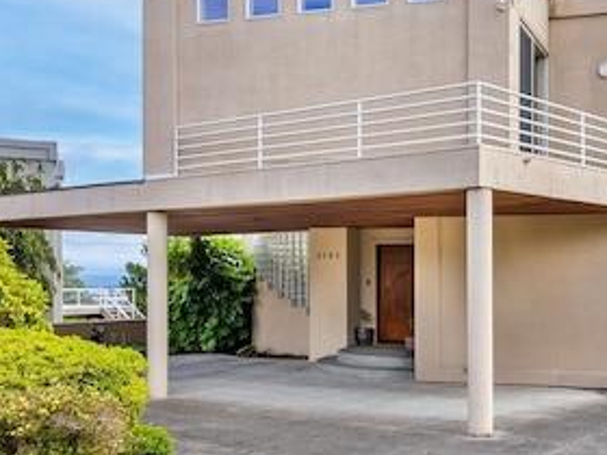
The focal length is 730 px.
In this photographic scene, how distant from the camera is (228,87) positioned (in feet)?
47.5

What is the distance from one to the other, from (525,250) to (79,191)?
26.4ft

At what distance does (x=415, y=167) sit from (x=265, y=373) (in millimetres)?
7701

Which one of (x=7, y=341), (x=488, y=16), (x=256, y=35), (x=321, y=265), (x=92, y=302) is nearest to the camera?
(x=7, y=341)

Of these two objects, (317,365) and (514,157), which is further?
(317,365)

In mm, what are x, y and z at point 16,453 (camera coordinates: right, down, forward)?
(-1665, 1357, 4689)

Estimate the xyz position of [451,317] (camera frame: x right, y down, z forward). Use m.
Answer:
(2.81, 1.69, 13.38)

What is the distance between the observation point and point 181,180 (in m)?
12.3

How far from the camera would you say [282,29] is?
13996mm

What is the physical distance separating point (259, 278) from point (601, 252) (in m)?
9.72

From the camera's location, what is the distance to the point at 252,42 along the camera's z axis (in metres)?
14.3

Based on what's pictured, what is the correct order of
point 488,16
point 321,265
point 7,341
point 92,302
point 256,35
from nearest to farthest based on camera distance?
point 7,341
point 488,16
point 256,35
point 321,265
point 92,302

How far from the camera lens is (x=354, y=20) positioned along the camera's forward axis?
13298mm

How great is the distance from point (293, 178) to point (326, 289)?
690cm

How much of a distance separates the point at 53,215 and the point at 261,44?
498cm

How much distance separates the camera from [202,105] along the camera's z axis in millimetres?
14777

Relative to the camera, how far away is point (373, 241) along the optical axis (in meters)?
17.0

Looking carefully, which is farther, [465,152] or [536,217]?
[536,217]

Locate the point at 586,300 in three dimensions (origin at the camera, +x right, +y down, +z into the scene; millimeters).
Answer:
(5058, 1289, 12301)

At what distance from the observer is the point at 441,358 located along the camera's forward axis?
13.5m

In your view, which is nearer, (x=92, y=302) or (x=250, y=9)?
(x=250, y=9)

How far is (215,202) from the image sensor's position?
38.6 feet

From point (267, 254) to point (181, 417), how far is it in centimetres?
858
